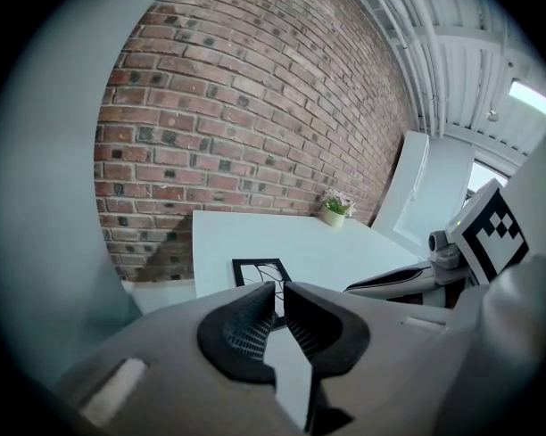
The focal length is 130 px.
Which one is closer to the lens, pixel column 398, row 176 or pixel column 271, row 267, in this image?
pixel column 271, row 267

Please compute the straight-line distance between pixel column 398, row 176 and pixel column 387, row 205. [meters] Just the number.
0.353

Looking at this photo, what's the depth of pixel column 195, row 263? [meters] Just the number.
0.239

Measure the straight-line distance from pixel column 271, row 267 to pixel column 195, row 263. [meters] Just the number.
0.156

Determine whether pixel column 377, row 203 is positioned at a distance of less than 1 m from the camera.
no

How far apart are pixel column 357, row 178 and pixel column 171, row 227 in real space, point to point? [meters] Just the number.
1.149

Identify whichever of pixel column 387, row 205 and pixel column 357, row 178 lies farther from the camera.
pixel column 387, row 205

